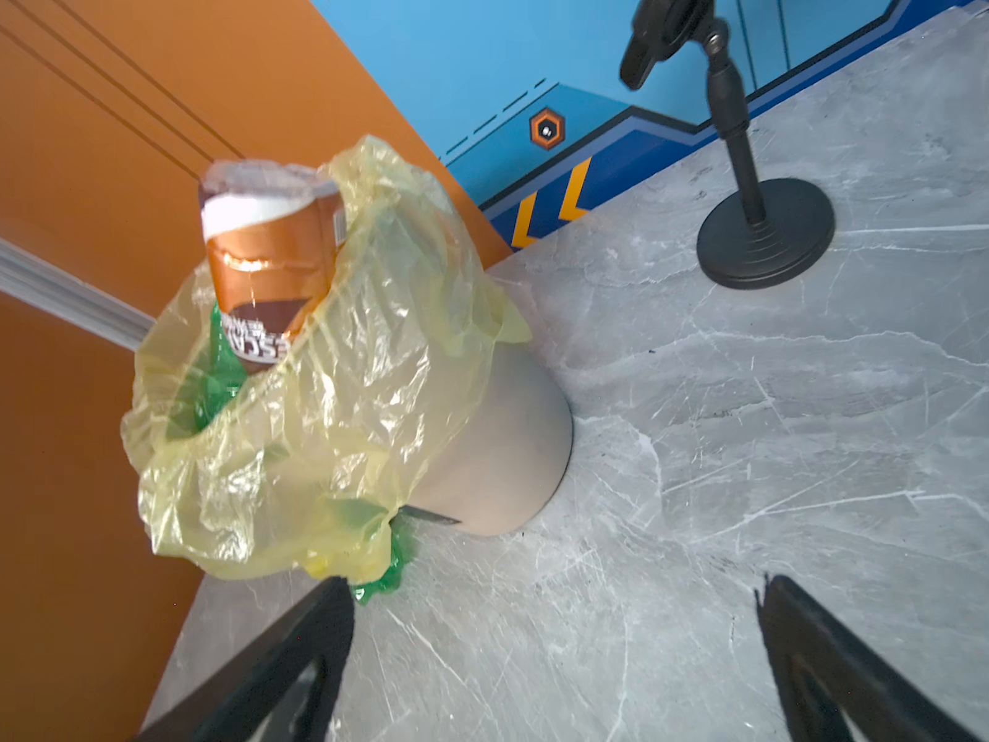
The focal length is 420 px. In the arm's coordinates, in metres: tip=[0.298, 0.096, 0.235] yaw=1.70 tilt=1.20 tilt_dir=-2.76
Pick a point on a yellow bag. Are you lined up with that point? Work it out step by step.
Yellow bag: pixel (269, 493)
Going straight down, the gripper lands at: (754, 661)
Error right in the image ≈ -0.150 m
Error up in the image ≈ 0.054 m
Image right, in the arm's axes = (cos(yaw), sin(yaw)) = (cos(1.70), sin(1.70)) = (-0.129, 0.992)
Image up, in the arm's axes = (-sin(yaw), cos(yaw)) = (-0.992, -0.129)
Move = error right × image right + error up × image up = -0.150 × (-0.129, 0.992) + 0.054 × (-0.992, -0.129) = (-0.034, -0.156) m
Target = tip + move = (0.298, 0.096) + (-0.034, -0.156) = (0.264, -0.060) m
Length of the move = √((-0.034)² + (-0.156)²) = 0.160 m
Lined up (within 0.02 m)? 0.160 ≥ 0.02, so no
